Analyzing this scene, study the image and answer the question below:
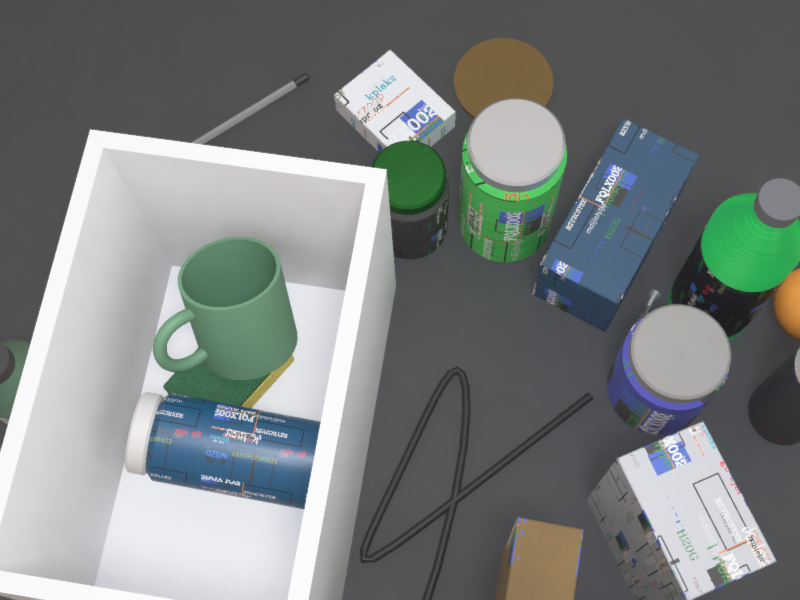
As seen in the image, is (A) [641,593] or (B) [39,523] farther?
(A) [641,593]

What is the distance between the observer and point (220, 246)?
0.868m

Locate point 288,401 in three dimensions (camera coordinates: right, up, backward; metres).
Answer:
(-0.089, -0.081, -0.929)

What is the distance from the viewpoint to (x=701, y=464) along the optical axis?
2.456 ft

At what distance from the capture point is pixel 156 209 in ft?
2.808

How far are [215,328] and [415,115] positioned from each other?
0.903 ft

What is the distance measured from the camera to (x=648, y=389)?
82.7cm

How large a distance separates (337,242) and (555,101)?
0.275 m

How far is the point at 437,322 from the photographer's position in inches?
37.46

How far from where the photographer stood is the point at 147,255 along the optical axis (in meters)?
0.898

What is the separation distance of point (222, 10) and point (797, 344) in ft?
1.908

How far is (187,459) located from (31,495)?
12.7 cm

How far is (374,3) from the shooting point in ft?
3.461

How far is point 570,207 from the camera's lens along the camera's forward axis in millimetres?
983

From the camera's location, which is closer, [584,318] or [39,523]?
[39,523]

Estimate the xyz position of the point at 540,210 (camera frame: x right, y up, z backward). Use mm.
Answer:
(106, 68, -876)
